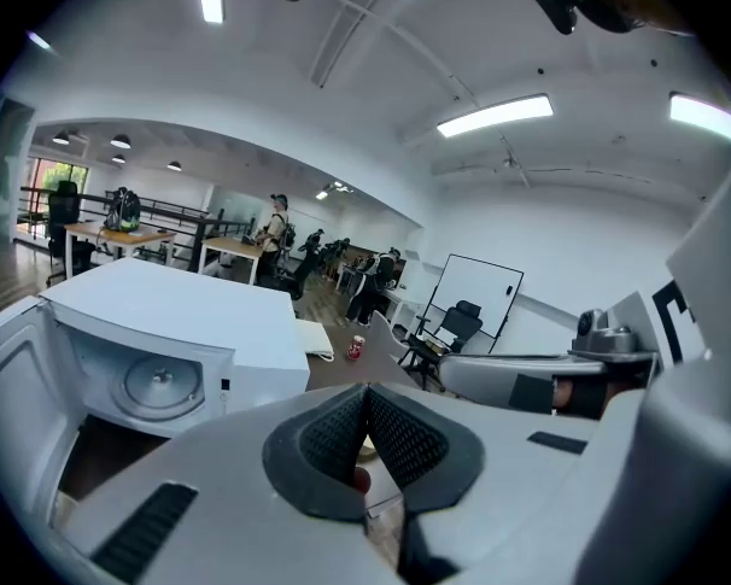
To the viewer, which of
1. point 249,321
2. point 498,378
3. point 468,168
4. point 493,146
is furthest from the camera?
point 468,168

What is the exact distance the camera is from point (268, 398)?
0.207m

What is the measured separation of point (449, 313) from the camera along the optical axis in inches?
93.34

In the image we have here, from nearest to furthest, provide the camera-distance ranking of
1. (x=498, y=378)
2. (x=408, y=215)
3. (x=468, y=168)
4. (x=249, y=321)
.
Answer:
(x=498, y=378) < (x=249, y=321) < (x=468, y=168) < (x=408, y=215)

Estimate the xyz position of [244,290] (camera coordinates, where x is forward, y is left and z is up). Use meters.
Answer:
(0.368, 0.274, 0.006)

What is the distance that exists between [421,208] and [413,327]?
2.242 m

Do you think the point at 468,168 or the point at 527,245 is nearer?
the point at 527,245

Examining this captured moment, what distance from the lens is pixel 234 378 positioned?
0.181 m

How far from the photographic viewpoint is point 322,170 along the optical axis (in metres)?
2.299

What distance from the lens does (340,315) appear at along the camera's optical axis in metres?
3.397

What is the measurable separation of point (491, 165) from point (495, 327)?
7.543 ft

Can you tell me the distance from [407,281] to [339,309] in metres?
1.492

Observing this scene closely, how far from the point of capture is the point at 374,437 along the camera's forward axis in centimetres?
9.2

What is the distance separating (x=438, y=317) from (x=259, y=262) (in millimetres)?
2894

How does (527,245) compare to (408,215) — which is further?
(408,215)

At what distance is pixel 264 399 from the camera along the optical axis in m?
0.206

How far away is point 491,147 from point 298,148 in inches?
105.43

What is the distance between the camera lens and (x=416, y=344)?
2.086 metres

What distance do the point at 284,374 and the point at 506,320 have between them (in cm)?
253.5

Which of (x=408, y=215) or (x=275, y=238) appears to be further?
(x=408, y=215)

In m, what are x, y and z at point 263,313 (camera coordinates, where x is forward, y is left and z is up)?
(0.311, 0.189, -0.038)

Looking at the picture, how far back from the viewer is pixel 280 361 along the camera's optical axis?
8.41 inches

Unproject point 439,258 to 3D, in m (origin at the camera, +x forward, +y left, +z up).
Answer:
(3.070, -1.313, 0.600)
